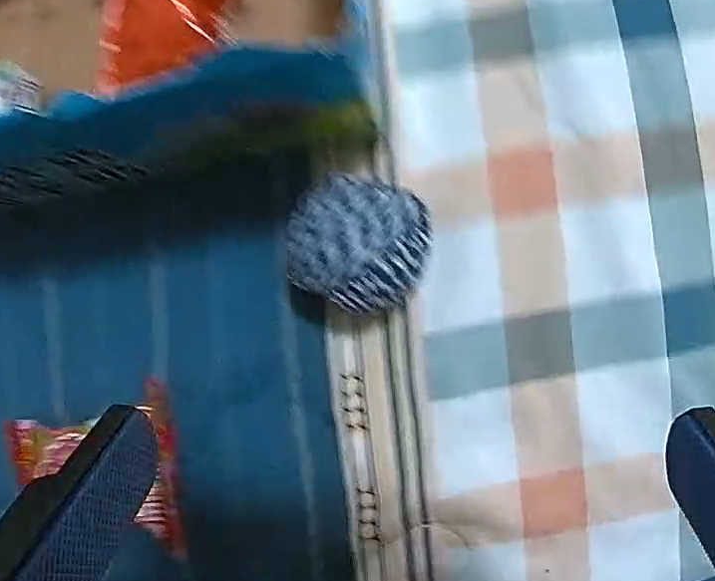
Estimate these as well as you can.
- What's the distance from my viewpoint to the point at [101, 435] (mm)?
- Roughly 97 millimetres
- Where along the depth axis is the point at [567, 545], counting from the camera (mm)?
- Roughly 253 millimetres
- Distance of the point at [159, 238] from the lens (mm)?
- Roughly 290 millimetres
